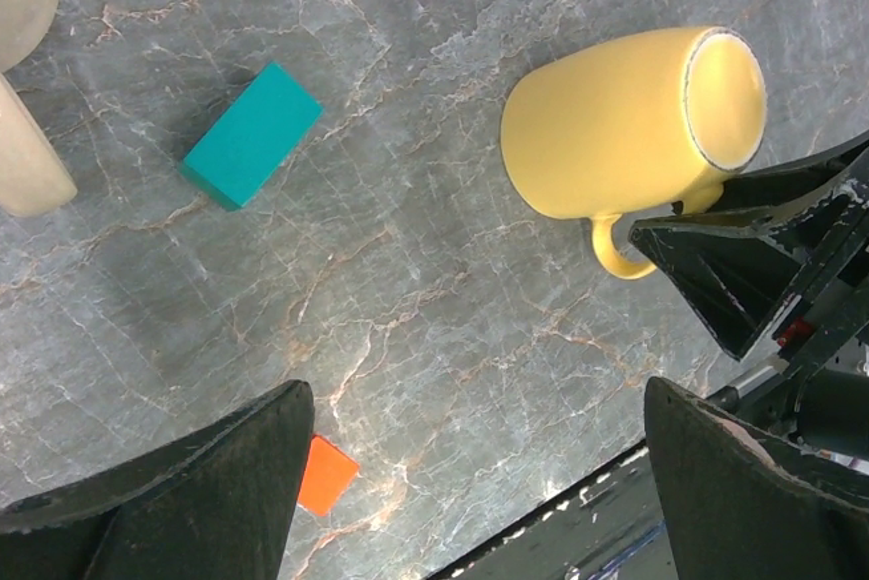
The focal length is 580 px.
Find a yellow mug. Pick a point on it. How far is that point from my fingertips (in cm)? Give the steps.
Where the fingertips would meet: at (475, 393), depth ≈ 14.9 cm
Yellow mug: at (633, 120), depth ≈ 23.0 cm
Ahead = object depth - fingertip depth = 23.0 - 14.9 = 8.1 cm
Right of the fingertips ≈ 6.2 cm
Down from the fingertips ≈ -9.9 cm
Distance = sqrt(ahead^2 + right^2 + down^2) = sqrt(8.1^2 + 6.2^2 + (-9.9)^2) = 14.2 cm
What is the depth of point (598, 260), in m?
0.335
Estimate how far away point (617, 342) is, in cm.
35.1
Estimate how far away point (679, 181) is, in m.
0.237
